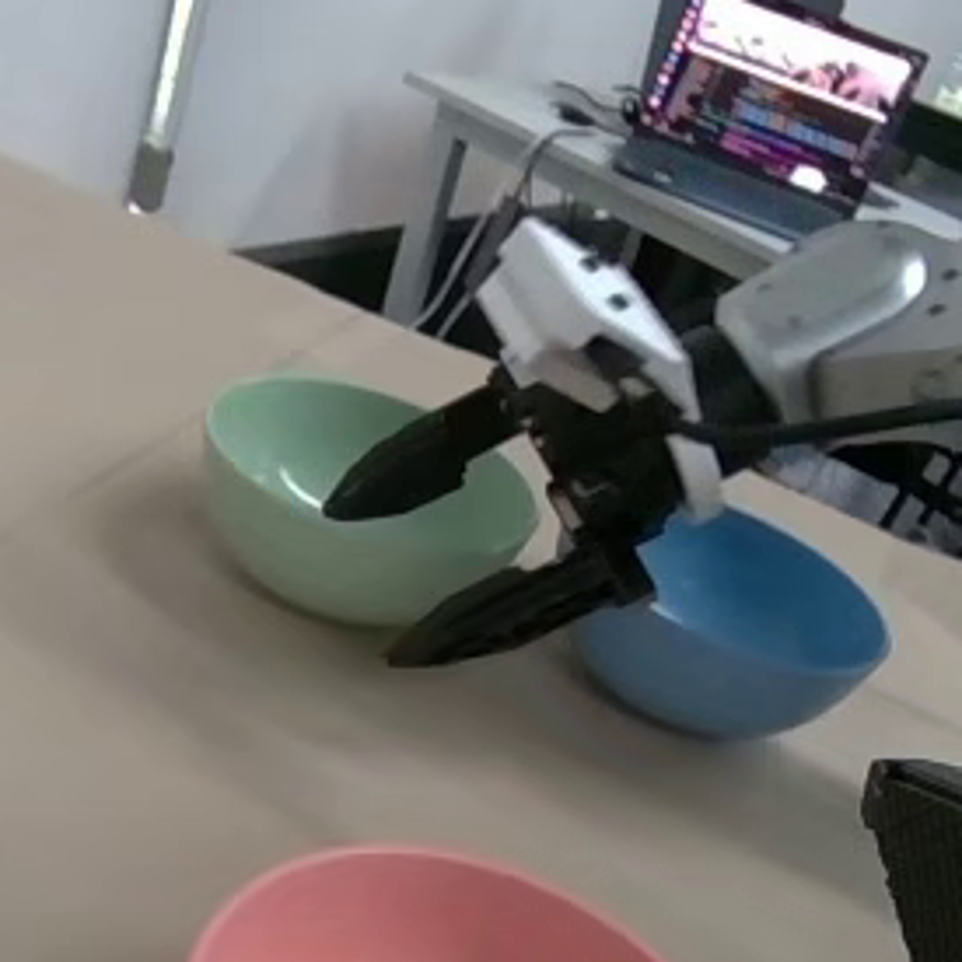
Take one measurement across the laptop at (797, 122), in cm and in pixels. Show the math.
Physical span: about 25.3 cm
Endpoints: (657, 66), (881, 157)
Apparent span = sqrt((881 - 657)^2 + (157 - 66)^2) = 242 px
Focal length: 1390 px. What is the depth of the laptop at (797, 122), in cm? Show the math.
Depth = focal length * physical span / apparent span = 1390 * 25.3 / 242 = 145.3 cm
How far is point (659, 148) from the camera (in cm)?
146.6
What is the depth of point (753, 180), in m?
1.469
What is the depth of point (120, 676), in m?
0.450
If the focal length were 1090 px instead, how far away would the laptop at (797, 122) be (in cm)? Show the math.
Depth = focal length * physical span / apparent span = 1090 * 25.3 / 242 = 114.0 cm
